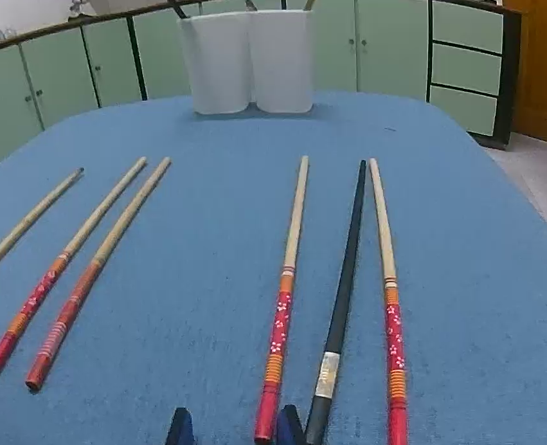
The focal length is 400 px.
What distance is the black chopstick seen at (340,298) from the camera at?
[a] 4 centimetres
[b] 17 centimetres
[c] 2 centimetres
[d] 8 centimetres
b
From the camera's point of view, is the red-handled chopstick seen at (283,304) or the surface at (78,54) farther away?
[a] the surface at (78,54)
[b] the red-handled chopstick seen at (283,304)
a
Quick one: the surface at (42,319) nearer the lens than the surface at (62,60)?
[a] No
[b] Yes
b
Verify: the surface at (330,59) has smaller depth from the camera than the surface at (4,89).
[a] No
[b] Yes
a
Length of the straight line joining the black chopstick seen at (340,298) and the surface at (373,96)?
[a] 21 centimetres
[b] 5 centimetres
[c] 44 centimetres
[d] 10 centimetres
c
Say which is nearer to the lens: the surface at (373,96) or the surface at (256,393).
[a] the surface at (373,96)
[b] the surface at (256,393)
b
